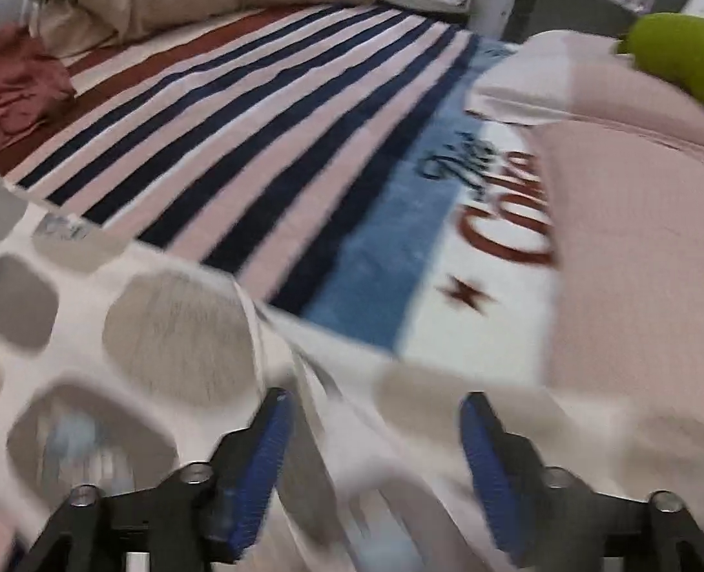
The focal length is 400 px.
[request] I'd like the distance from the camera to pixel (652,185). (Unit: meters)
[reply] 0.319 m
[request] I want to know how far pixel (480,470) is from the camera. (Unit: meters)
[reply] 0.086 m
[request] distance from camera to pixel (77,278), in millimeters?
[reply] 247 mm
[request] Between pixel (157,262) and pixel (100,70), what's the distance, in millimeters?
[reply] 483 mm
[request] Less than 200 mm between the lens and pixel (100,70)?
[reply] no
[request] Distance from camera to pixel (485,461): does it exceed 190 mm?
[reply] no
